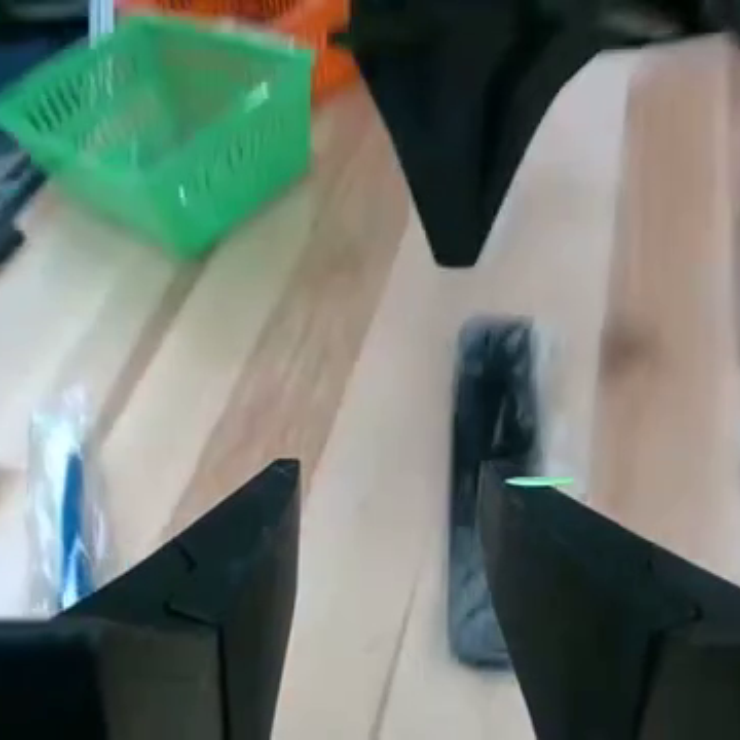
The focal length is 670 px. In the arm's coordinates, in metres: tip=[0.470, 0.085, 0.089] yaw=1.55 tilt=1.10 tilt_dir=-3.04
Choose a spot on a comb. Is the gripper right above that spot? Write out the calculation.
Comb: pixel (496, 401)
Spot straight below the gripper: (445, 680)
Gap right in the picture ≈ 0.028 m
Gap up in the picture ≈ 0.092 m
Picture right, in the arm's axes = (cos(yaw), sin(yaw)) = (cos(1.55), sin(1.55)) = (0.021, 1.000)
Picture up, in the arm's axes = (-sin(yaw), cos(yaw)) = (-1.000, 0.021)
Move = gap right · picture right + gap up · picture up = 0.028 · (0.021, 1.000) + 0.092 · (-1.000, 0.021) = (-0.091, 0.030) m
Target = tip + move = (0.470, 0.085) + (-0.091, 0.030) = (0.379, 0.115) m
Length of the move = √((-0.091)² + 0.030²) = 0.096 m
Lined up (within 0.02 m)? 0.096 ≥ 0.02, so no
